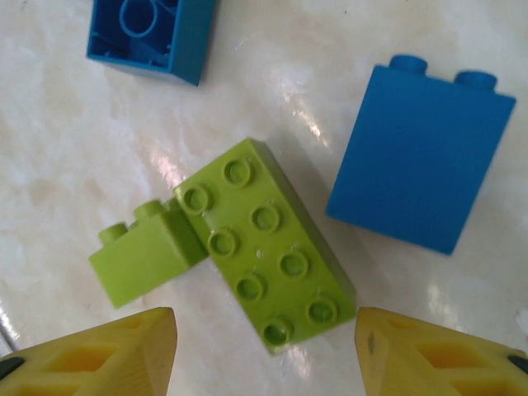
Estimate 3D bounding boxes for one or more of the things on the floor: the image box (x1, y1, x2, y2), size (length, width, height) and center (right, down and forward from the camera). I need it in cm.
- green toy brick: [174, 139, 356, 353]; [6.0, 3.1, 2.6]; [0.2, 1.5, 10.6] cm

